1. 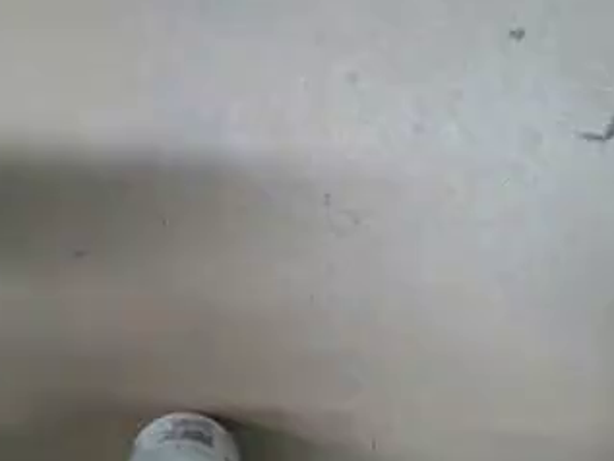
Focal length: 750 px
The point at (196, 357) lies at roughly 21.2 cm from the camera.
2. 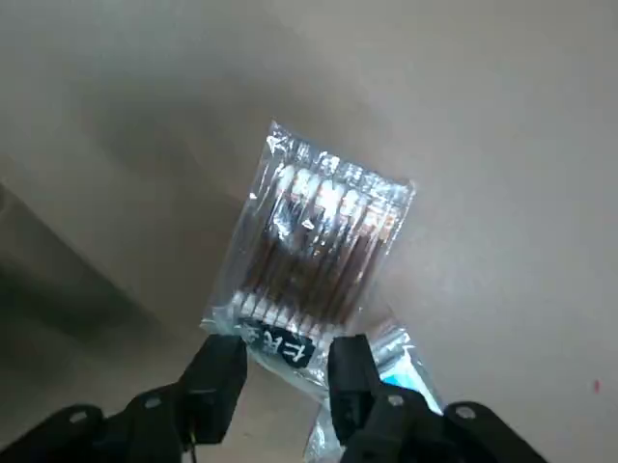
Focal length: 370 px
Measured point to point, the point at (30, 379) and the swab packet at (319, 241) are 16.6 cm apart.
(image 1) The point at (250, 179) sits 21.0 cm from the camera.
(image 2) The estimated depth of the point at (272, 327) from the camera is 18.9 cm.
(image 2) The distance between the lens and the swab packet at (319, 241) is 18.2 cm.
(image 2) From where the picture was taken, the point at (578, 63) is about 16.9 cm away.
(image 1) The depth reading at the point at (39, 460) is 21.0 cm.
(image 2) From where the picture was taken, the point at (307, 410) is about 20.1 cm away.
